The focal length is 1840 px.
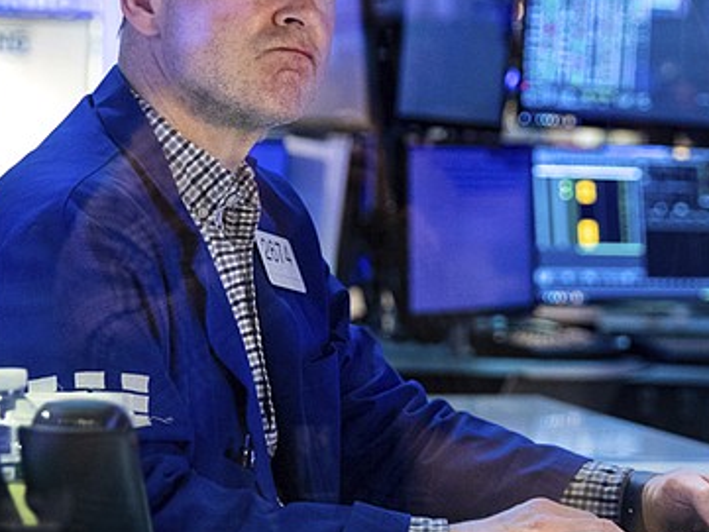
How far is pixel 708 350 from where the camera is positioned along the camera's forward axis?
174 inches

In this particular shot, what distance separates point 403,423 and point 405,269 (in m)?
1.72

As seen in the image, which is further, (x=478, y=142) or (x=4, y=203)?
(x=478, y=142)

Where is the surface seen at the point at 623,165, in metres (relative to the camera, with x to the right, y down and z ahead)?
(0.69, -0.26, 4.66)

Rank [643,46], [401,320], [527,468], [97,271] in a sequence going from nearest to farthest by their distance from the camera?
[97,271] < [527,468] < [401,320] < [643,46]

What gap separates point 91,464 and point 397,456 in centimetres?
77

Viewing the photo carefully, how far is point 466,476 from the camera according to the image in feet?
6.82

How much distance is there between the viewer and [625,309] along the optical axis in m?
4.63

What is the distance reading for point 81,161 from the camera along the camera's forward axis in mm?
1717

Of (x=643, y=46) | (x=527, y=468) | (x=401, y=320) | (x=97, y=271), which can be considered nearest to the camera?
(x=97, y=271)

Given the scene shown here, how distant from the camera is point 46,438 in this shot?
1.40 meters

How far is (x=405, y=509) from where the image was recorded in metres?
1.91

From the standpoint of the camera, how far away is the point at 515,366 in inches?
153

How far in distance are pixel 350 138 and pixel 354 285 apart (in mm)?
468

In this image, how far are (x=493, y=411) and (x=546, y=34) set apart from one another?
194cm

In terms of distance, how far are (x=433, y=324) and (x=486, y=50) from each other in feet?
2.72

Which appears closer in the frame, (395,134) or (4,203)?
(4,203)

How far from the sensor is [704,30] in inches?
193

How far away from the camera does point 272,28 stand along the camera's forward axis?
1775mm

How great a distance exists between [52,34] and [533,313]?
249 cm

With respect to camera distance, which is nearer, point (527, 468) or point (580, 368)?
point (527, 468)

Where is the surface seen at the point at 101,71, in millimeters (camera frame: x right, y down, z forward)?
(-245, -189, 1800)

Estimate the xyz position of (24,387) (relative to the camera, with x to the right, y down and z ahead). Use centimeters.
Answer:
(-27, 10, 157)
